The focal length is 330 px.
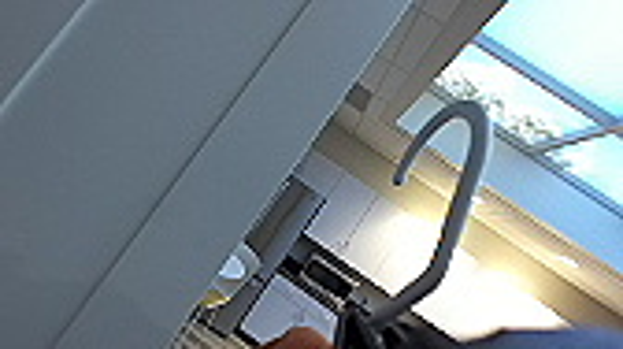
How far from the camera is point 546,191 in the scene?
3.36 meters

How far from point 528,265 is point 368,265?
2.00 m

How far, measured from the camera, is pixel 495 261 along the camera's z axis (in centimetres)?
415.3

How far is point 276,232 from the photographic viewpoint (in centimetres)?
365.3

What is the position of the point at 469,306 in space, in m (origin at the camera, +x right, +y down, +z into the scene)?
(1.968, 1.489, 4.019)

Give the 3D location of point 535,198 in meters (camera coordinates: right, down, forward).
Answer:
(2.321, 0.153, 3.354)

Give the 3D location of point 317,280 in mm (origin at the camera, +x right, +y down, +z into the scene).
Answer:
(123, 1175, 4042)

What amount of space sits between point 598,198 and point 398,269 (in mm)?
2147

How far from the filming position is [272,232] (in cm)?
365.2

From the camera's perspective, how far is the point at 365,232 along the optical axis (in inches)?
166.24

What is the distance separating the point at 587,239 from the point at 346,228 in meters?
2.46

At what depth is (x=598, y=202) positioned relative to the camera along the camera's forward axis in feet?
10.78

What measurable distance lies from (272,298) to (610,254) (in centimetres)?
352.0

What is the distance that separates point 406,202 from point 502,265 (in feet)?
4.63

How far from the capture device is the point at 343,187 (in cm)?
433.9

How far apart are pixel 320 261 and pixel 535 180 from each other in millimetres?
2492

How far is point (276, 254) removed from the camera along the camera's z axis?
361.2cm

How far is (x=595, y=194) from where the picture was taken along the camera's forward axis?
128.04 inches
